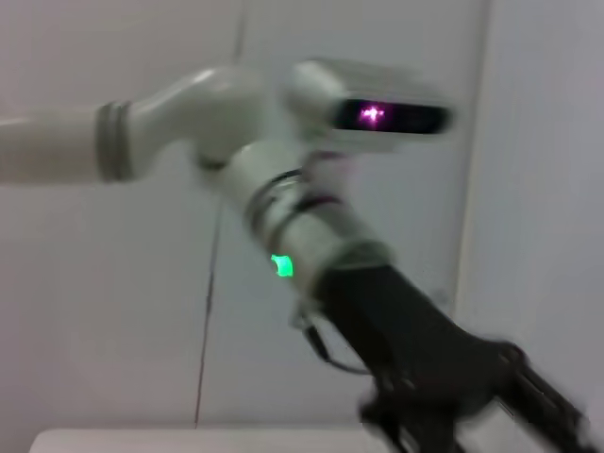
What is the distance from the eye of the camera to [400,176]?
2.690 feet

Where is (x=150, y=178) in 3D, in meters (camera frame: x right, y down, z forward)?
(-0.200, -0.062, 0.725)

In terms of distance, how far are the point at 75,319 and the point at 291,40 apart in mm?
453

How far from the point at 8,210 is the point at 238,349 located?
1.080ft

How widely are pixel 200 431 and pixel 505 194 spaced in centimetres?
50.1

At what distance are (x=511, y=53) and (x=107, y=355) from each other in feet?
2.174

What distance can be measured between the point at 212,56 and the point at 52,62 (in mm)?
191

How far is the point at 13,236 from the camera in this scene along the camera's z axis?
68.7cm

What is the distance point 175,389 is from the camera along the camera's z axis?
0.741 m

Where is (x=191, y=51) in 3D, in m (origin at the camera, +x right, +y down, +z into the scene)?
(-0.149, -0.225, 0.733)

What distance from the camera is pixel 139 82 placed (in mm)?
717

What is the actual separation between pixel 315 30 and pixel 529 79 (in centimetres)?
28.9

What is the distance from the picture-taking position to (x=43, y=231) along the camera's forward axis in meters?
0.695

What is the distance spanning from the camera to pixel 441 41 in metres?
0.829

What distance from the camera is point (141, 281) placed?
2.381 feet

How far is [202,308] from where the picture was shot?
2.451 ft

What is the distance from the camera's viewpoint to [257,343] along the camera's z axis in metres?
0.769

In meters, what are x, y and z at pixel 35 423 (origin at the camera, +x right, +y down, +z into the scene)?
(-0.331, 0.237, 0.699)
